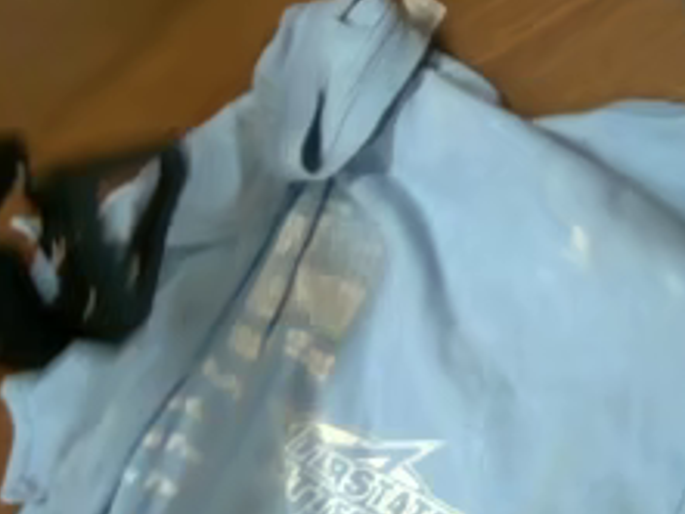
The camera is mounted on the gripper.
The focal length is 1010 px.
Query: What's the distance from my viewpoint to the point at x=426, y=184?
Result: about 41.9 centimeters
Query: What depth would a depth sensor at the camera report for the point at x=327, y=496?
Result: about 42.4 centimeters
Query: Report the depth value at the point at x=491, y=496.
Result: about 36.2 centimeters
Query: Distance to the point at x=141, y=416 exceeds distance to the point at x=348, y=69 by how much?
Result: about 8.9 centimeters
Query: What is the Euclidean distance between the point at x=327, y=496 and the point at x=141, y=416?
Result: about 13.5 centimeters
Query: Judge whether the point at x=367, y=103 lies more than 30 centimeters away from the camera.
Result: yep
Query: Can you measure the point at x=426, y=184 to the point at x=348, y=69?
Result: about 5.9 centimeters
